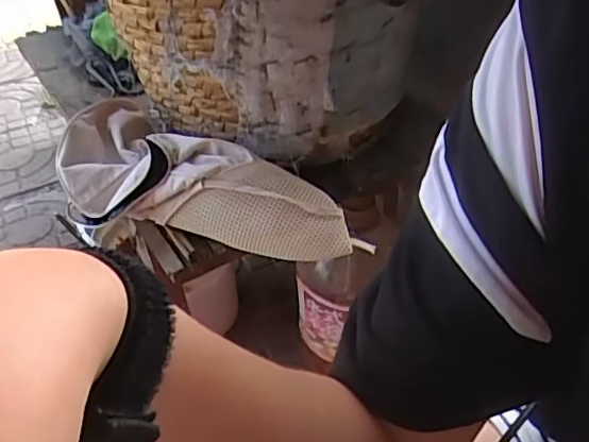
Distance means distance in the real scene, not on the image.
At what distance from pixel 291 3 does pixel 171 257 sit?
10.07 inches

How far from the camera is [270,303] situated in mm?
1090

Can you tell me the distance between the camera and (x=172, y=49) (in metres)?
0.581

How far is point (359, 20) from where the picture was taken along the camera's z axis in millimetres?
552

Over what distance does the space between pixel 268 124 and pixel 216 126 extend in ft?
0.202

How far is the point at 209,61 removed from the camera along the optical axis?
565 millimetres

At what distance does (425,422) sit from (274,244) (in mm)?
332

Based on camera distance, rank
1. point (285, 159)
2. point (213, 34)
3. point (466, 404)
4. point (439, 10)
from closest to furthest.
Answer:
point (466, 404) → point (213, 34) → point (285, 159) → point (439, 10)

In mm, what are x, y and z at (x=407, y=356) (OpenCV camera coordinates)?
(50, 59, 269)

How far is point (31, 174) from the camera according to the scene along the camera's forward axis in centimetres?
170.5

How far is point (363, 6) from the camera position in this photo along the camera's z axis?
0.544 m

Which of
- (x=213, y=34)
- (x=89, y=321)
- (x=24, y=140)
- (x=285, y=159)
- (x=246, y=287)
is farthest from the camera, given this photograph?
(x=24, y=140)

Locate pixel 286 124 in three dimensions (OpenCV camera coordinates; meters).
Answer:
(-0.008, -0.095, 0.607)

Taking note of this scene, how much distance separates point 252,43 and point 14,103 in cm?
215.9

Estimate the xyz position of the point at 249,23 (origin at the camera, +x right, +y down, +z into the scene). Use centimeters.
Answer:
(-3.9, -17.0, 53.0)

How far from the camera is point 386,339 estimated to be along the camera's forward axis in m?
0.274

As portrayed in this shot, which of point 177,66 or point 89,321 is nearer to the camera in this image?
point 89,321

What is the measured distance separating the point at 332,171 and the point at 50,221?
1.042 m

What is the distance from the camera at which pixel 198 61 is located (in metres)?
0.568

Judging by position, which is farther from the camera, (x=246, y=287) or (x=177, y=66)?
(x=246, y=287)

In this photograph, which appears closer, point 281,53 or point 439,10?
point 281,53

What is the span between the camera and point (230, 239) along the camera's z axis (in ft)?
1.918
